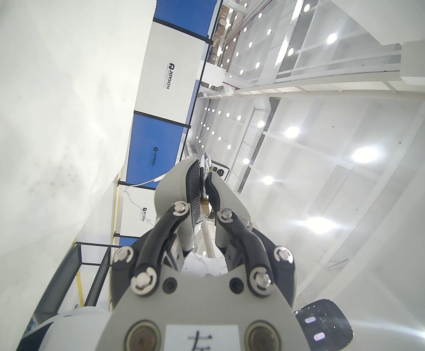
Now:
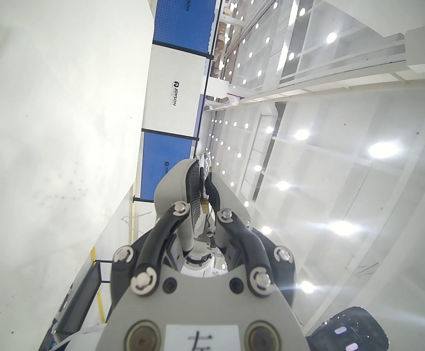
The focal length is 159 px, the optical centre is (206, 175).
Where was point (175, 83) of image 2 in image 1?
[170, 65]
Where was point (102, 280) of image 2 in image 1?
[82, 262]
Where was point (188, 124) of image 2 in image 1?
[180, 110]
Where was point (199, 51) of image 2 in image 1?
[199, 34]
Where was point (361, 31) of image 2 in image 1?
[361, 35]
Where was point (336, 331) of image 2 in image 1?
[306, 320]
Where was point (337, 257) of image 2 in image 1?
[311, 251]
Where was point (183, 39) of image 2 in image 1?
[182, 18]
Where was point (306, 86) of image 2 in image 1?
[302, 84]
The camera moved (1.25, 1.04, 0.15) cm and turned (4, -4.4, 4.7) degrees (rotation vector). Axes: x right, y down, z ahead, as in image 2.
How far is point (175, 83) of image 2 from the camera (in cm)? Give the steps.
Same point in image 1: (170, 65)
Lens distortion: small
With the camera's turn undone = (170, 65) rotated by (-4, 4.4, -4.7) degrees = (176, 85)
Parallax in y = 85 − 83 = 2 px, too small to triangulate
Depth by eye ≈ 259.8 cm
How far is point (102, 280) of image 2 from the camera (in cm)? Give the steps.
Same point in image 1: (82, 262)
Lens distortion: too large to triangulate
Depth by eye ≈ 204.4 cm
